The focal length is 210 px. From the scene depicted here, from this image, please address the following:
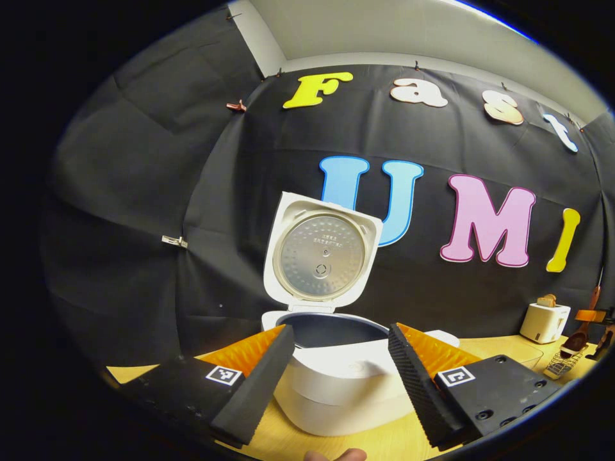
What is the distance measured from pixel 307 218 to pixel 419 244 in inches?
14.69

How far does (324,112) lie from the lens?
71.1 cm

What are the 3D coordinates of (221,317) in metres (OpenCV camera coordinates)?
(-0.332, 0.356, 0.655)

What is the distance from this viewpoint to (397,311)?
56.6cm

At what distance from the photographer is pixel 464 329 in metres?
0.49

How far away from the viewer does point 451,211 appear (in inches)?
20.06

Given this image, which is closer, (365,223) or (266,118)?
(365,223)

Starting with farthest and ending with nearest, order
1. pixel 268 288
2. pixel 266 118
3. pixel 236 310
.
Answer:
1. pixel 266 118
2. pixel 236 310
3. pixel 268 288

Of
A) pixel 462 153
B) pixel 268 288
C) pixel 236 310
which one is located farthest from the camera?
pixel 236 310

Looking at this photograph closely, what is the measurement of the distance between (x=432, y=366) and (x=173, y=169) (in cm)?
77.1

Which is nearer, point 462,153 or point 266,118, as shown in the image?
point 462,153

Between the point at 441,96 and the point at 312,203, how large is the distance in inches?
31.90

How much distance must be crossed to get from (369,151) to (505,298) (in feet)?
2.56

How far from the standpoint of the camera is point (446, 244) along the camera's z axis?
20.22 inches

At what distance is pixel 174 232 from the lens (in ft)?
1.85

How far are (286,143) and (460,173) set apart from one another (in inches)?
25.28

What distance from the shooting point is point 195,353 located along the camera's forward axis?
508 mm

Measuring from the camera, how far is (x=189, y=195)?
624mm

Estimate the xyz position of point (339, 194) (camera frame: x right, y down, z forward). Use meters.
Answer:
(0.101, -0.129, 0.636)

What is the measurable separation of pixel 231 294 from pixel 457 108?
47.53 inches

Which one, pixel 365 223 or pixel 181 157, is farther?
pixel 181 157

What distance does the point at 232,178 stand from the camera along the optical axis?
75.4 cm

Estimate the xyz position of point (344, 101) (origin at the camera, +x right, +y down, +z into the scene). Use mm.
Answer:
(128, -619, 694)
